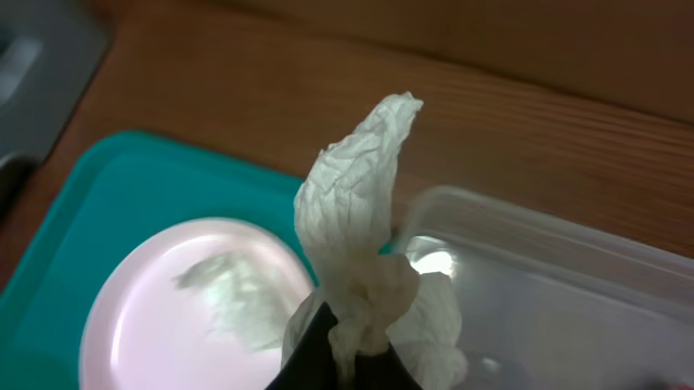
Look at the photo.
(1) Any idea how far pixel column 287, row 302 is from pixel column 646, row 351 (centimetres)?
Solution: 27.3 cm.
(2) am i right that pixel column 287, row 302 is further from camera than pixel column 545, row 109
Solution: No.
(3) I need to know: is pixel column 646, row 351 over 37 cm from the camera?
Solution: No.
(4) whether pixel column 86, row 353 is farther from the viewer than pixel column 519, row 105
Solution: No.
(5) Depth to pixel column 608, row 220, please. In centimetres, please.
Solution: 30.1 cm.
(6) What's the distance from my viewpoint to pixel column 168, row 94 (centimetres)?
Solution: 36.3 cm.
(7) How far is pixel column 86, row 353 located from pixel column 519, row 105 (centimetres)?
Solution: 43.0 cm.
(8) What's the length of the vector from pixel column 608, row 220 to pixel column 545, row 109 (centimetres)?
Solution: 11.4 cm.
